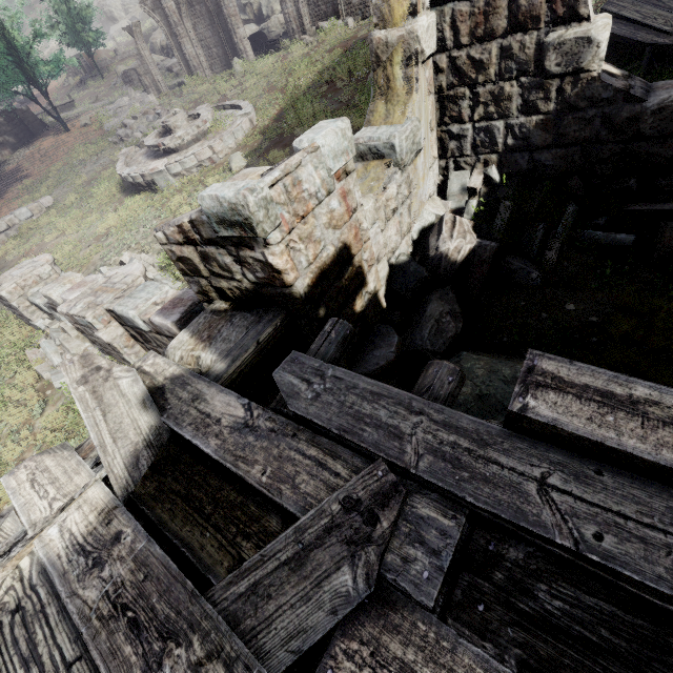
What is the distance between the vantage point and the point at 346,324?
2.42m

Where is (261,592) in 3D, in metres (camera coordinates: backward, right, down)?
(-1.29, -0.29, 0.98)

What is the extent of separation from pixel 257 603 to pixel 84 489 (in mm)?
1295

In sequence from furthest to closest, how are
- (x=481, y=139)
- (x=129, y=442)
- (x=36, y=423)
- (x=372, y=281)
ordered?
(x=36, y=423) → (x=481, y=139) → (x=372, y=281) → (x=129, y=442)

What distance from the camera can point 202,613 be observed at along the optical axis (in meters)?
1.26

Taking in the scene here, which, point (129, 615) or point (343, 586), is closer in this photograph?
point (343, 586)

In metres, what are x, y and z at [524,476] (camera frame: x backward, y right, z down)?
(-1.35, 0.76, 0.57)

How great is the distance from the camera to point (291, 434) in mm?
1801

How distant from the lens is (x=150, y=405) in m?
2.16

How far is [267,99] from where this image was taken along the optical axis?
1475 cm

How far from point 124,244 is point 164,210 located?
5.82 feet

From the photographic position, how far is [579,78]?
432 cm

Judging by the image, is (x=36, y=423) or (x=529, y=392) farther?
(x=36, y=423)

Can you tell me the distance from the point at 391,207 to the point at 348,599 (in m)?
4.34

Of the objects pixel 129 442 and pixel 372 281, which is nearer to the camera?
pixel 129 442

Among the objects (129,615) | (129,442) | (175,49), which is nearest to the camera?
(129,615)

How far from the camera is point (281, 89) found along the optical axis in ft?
49.3

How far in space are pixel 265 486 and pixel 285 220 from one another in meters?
1.70

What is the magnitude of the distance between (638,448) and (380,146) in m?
4.35

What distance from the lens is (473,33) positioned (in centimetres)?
446

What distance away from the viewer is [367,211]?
3.60 m

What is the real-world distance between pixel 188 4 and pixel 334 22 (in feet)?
33.1

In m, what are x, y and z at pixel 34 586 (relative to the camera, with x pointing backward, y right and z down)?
(-1.59, -1.43, 1.18)
